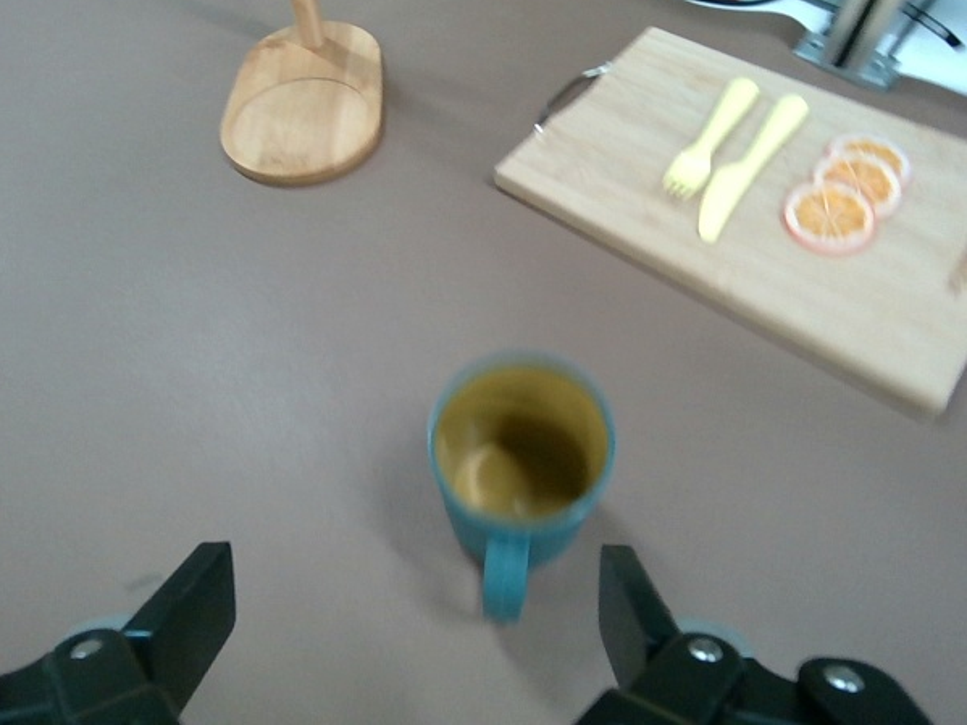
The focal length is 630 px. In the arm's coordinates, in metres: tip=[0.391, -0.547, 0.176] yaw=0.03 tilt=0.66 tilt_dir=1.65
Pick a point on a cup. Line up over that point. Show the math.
Cup: pixel (520, 427)
Where the gripper would land: (452, 659)
Gap right in the image ~ 0.041 m
Gap up in the image ~ 0.116 m
Image right, in the arm's axes = (cos(yaw), sin(yaw)) = (cos(0.03), sin(0.03)) = (1.000, 0.030)
Image up, in the arm's axes = (-sin(yaw), cos(yaw)) = (-0.030, 1.000)
Move = gap right * image right + gap up * image up = 0.041 * (1.000, 0.030) + 0.116 * (-0.030, 1.000) = (0.038, 0.117) m
Target = tip + move = (0.391, -0.547) + (0.038, 0.117) = (0.429, -0.430) m
Length of the move = sqrt(0.038**2 + 0.117**2) = 0.123 m
Already lined up (within 0.02 m)? 0.123 >= 0.02, so no
